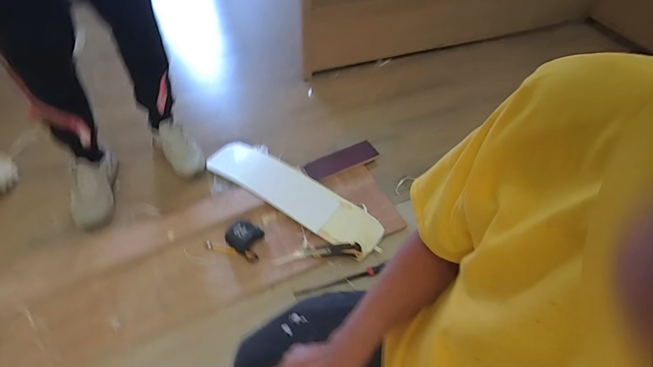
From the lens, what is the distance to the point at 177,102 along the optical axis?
3.566 ft

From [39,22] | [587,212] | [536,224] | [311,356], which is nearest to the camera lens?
[587,212]

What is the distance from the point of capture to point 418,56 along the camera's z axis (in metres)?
1.626

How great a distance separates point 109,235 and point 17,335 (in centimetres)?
26.8

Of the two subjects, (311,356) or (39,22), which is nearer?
(311,356)

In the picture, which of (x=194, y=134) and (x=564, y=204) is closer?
(x=564, y=204)

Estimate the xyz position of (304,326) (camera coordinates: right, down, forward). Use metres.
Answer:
(-0.038, 0.255, 0.594)

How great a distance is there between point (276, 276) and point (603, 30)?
91.58 inches

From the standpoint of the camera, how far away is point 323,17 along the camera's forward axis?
1.335 metres

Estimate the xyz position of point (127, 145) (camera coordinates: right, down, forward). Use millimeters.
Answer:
(-729, -139, 1222)

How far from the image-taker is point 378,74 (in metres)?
1.467

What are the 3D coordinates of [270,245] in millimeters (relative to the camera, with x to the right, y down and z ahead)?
(-149, 165, 890)

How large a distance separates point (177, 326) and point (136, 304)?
0.405 ft

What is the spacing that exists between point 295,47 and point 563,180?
1381 millimetres

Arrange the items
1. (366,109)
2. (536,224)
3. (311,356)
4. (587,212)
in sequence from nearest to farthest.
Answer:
(587,212), (536,224), (311,356), (366,109)

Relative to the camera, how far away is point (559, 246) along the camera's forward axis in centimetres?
21.0

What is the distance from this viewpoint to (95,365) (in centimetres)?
71.9

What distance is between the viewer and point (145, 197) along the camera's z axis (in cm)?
104.4

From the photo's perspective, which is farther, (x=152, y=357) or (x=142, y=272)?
(x=142, y=272)

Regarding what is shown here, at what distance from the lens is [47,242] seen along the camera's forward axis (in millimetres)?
856

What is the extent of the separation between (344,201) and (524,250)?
29.71 inches

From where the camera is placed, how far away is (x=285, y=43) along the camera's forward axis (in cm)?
141.9

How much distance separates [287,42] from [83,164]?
2.925ft
